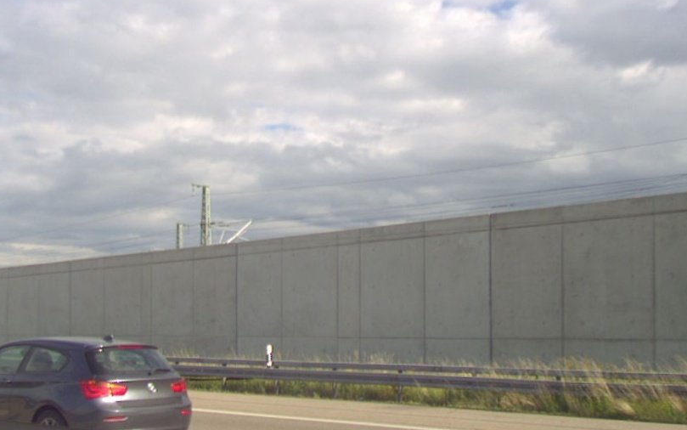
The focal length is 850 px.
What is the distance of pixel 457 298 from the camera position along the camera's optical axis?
2669cm

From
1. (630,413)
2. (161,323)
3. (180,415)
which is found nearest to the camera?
(180,415)

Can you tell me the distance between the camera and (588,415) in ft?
59.8

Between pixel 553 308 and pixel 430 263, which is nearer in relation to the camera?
pixel 553 308

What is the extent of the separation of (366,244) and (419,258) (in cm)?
205

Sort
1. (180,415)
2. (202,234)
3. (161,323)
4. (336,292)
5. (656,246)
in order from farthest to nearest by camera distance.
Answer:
1. (202,234)
2. (161,323)
3. (336,292)
4. (656,246)
5. (180,415)

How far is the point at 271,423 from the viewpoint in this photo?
7306 millimetres

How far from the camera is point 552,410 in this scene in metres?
18.8

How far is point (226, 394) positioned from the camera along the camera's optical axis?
7.59 meters

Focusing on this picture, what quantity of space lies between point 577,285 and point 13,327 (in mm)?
26620

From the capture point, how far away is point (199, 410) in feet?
25.3

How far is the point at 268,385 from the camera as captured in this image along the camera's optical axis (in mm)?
7505

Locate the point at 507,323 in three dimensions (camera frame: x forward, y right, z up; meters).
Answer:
(25.74, 4.76, -3.15)

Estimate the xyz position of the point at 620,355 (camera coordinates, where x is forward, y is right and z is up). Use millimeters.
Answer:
(23942, 7387, -3742)

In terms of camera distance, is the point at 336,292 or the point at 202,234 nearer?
the point at 336,292

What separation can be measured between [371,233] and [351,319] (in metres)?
2.85

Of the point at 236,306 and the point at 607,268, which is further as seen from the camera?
the point at 236,306

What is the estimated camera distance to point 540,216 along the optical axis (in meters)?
25.6

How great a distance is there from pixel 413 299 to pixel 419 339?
1263 millimetres

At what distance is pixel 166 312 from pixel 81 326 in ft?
17.9

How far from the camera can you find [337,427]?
302 inches

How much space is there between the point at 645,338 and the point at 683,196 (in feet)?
12.1

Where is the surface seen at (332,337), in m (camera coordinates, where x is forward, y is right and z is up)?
(29.05, -0.42, -4.08)
